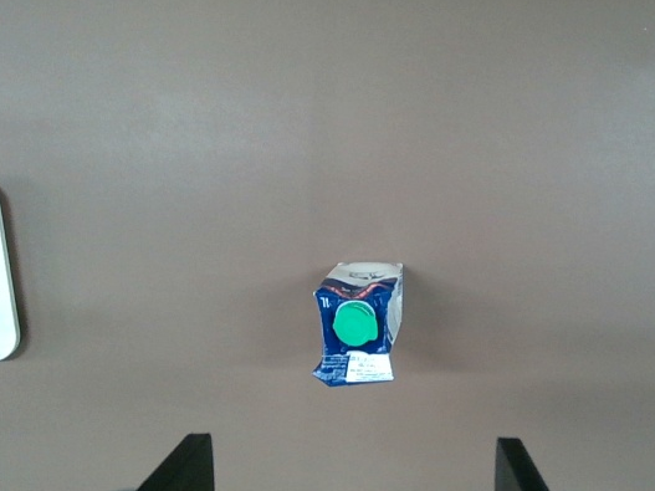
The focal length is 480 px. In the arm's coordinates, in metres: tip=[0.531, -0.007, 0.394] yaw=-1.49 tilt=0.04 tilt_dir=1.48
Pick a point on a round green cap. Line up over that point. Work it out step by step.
Round green cap: pixel (356, 318)
Going straight down, the gripper lands at: (385, 322)
Offset right in the picture ≈ -0.022 m
Offset up in the picture ≈ 0.005 m
Picture right, in the arm's axes = (cos(yaw), sin(yaw)) = (cos(-1.49), sin(-1.49)) = (0.081, -0.997)
Picture up, in the arm's axes = (-sin(yaw), cos(yaw)) = (0.997, 0.081)
Move = offset right * picture right + offset up * picture up = -0.022 * (0.081, -0.997) + 0.005 * (0.997, 0.081) = (0.003, 0.022) m
Goal = tip + move = (0.531, -0.007) + (0.003, 0.022) = (0.534, 0.015) m
Length of the move = sqrt(0.003^2 + 0.022^2) = 0.022 m
Lined up already (within 0.02 m)? 0.022 >= 0.02, so no
